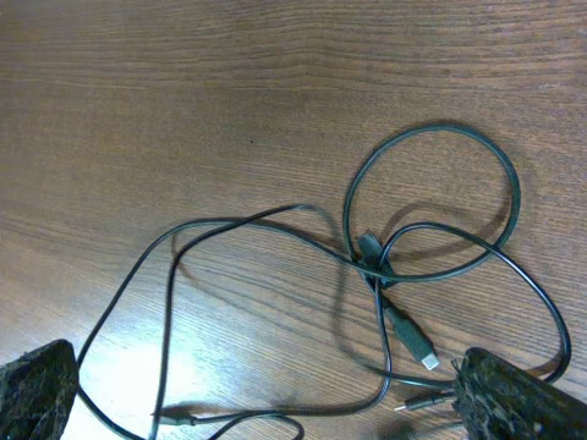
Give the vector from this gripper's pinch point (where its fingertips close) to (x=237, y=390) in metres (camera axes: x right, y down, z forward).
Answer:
(-0.036, 0.093, 0.199)

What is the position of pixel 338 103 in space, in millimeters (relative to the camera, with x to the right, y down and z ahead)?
(29, -77, 264)

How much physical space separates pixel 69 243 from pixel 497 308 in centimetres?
37.6

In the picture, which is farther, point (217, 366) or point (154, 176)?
point (154, 176)

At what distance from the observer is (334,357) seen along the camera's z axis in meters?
0.26

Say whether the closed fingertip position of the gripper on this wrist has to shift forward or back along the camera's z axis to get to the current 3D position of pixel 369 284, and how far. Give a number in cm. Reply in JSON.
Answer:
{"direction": "forward", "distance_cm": 15.5}

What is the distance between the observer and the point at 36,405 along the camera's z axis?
75 millimetres

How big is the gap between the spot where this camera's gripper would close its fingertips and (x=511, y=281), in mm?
173

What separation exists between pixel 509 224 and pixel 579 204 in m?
0.03

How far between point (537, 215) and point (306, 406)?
0.18 m

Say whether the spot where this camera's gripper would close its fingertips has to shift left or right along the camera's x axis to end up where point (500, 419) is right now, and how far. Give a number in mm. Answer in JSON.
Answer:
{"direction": "right", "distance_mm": 47}

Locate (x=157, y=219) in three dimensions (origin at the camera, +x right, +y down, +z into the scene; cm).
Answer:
(-11.7, -0.1, 33.3)

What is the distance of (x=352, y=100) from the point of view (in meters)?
0.26

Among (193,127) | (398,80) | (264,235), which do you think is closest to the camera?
(398,80)

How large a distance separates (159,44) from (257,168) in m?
0.15

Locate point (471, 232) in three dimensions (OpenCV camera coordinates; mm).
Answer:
(99, 7, 227)

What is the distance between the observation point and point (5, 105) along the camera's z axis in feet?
1.47

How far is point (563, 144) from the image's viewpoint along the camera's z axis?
0.21 metres

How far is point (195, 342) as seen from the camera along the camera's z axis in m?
0.31

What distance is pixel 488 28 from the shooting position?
225mm

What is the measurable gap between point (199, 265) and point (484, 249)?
0.20 m

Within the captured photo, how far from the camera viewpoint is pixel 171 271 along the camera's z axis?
0.33 meters

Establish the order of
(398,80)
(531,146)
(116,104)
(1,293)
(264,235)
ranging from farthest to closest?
(1,293) → (116,104) → (264,235) → (398,80) → (531,146)

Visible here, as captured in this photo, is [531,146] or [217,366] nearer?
[531,146]

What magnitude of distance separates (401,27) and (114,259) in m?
0.30

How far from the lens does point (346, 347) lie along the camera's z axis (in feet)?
0.84

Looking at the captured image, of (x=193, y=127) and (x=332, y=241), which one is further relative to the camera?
(x=193, y=127)
